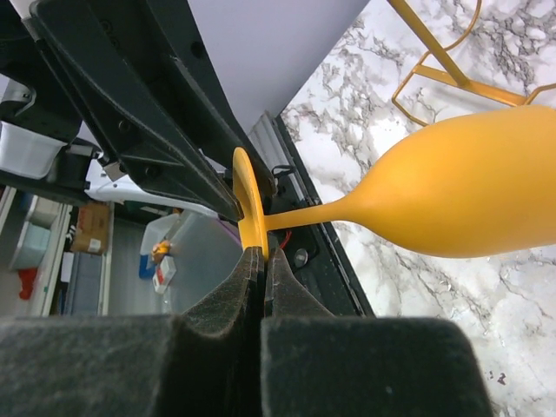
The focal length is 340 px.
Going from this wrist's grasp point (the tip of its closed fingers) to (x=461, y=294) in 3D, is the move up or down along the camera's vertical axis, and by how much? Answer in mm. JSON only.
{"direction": "down", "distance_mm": 69}

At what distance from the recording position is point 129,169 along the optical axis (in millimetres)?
192

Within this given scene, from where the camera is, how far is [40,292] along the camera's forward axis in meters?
1.944

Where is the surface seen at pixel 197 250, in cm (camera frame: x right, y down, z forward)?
(-20.7, 9.9, 84.9)

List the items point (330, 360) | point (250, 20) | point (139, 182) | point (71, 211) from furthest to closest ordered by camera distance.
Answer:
point (71, 211) → point (250, 20) → point (139, 182) → point (330, 360)

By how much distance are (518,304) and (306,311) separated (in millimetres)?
331

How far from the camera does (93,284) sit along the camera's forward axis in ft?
6.762

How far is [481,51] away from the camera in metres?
0.416

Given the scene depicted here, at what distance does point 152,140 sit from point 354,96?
46.2cm

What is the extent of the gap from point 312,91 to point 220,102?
538 mm

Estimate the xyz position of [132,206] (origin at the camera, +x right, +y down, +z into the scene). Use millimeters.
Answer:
(-1153, -36, 2640)

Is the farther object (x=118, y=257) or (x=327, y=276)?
(x=118, y=257)

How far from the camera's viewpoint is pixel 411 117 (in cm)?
46.7

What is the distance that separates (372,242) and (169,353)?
453mm

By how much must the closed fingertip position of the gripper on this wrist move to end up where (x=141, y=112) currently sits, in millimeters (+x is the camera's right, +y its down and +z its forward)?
(-57, -64, 4)

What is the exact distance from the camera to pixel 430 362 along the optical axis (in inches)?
1.17

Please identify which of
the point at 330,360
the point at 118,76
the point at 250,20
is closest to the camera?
the point at 330,360

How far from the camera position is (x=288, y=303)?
0.273 ft

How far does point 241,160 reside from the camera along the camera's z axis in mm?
160

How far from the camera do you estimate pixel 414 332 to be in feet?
0.104

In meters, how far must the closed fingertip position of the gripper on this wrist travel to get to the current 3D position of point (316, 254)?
0.396

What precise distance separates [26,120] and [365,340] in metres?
0.333

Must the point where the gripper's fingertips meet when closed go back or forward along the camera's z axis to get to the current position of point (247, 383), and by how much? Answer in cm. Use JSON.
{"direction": "back", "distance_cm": 8.6}

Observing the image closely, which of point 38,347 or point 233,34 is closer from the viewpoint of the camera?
point 38,347

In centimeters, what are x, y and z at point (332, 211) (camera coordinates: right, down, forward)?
(2.5, 0.0, 16.5)

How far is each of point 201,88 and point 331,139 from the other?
0.444 metres

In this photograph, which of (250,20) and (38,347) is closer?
(38,347)
